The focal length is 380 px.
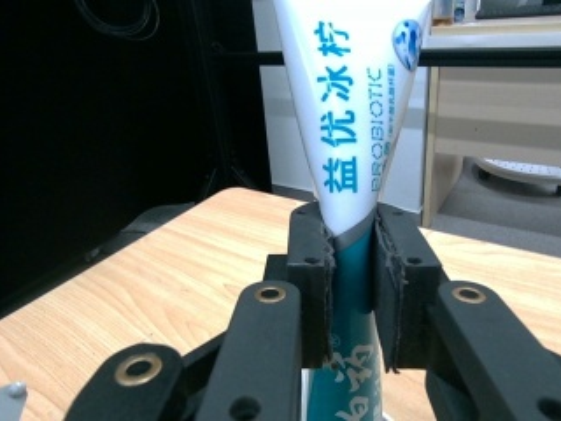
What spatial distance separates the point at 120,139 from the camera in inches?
53.42

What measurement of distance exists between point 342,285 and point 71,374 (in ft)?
1.00

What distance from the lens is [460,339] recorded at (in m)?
0.06

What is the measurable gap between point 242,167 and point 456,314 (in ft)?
5.03

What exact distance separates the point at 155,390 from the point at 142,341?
313mm

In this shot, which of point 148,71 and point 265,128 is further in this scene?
point 265,128

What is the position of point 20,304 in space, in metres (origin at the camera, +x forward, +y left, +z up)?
(1.252, 0.804, -0.292)

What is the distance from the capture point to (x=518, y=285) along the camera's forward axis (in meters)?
0.33

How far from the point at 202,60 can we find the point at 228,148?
0.32 metres

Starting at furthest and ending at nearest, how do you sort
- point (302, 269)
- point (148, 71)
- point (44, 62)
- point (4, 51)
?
1. point (148, 71)
2. point (44, 62)
3. point (4, 51)
4. point (302, 269)

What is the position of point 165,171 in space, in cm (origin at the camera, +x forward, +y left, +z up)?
(153.8, 44.5, 15.5)

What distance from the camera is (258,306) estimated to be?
6.7 centimetres

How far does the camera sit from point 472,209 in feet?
5.04

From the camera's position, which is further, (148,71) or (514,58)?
(148,71)

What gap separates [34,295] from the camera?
1279mm

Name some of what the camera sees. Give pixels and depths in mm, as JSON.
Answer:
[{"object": "toothpaste tube", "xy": [355, 132], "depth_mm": 85}]

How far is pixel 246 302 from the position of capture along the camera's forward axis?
0.07 metres

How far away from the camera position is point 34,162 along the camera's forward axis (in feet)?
3.84
